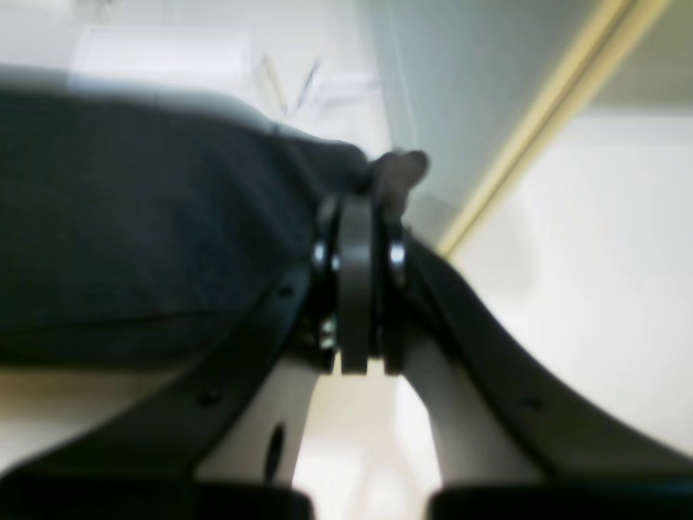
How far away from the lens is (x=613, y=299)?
467 millimetres

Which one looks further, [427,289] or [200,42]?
[200,42]

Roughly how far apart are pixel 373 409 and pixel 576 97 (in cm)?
31.9

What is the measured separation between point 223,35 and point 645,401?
2.455 ft

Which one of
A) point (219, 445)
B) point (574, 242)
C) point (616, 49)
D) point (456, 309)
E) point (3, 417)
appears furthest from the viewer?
point (574, 242)

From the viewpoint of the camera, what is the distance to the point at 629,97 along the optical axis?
592mm

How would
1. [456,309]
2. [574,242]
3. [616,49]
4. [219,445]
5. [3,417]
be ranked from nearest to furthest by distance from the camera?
[219,445] → [456,309] → [616,49] → [3,417] → [574,242]

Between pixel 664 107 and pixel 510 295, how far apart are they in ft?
1.503

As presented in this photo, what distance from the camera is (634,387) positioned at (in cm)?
42.4

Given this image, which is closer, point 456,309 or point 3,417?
point 456,309

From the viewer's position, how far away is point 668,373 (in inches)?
17.04

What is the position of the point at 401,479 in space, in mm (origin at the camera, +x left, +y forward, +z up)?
(-52, 370, -207)

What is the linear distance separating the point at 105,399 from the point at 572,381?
46.8 centimetres

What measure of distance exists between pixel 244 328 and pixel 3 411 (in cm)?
43.9

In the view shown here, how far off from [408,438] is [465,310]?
0.353 meters

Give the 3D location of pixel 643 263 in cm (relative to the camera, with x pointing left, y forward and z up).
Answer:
(-38.8, 49.2, -0.4)

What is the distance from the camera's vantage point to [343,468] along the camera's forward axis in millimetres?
371

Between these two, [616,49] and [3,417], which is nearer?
[616,49]

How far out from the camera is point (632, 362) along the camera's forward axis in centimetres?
43.6

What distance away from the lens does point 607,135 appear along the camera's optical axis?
581 mm

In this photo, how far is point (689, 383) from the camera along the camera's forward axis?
0.430 meters

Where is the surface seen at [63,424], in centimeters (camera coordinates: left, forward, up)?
(25.3, 36.6, -14.7)

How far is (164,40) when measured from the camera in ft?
1.980
